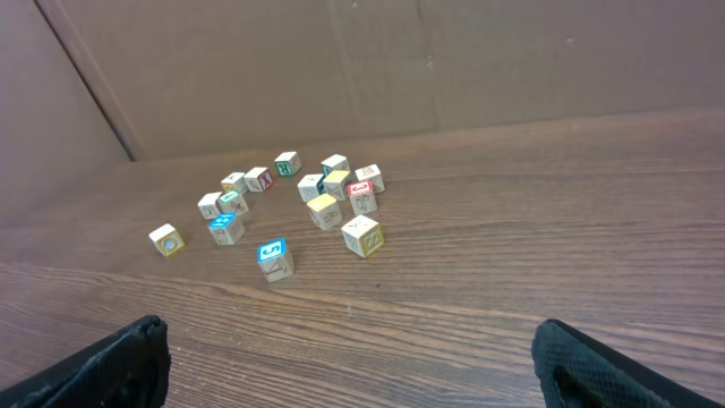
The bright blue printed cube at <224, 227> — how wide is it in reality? 1.6in
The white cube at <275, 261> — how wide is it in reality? 1.4in
